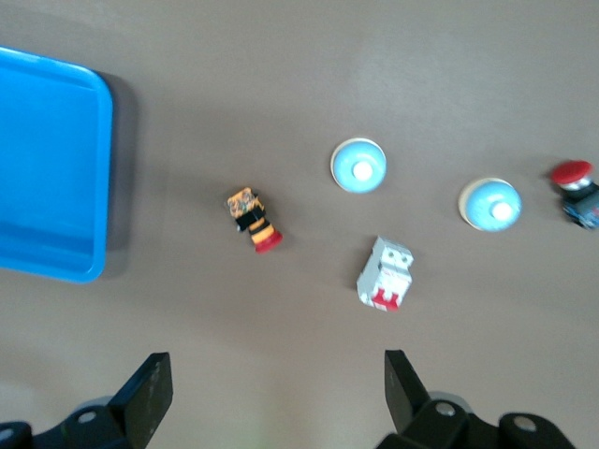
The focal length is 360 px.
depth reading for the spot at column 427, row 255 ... 18 inches
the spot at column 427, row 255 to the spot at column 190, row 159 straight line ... 13 inches
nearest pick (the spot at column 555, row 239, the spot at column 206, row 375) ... The spot at column 555, row 239
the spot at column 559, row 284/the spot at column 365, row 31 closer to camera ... The spot at column 365, row 31
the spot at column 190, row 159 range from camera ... 17 inches
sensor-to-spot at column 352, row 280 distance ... 19 inches
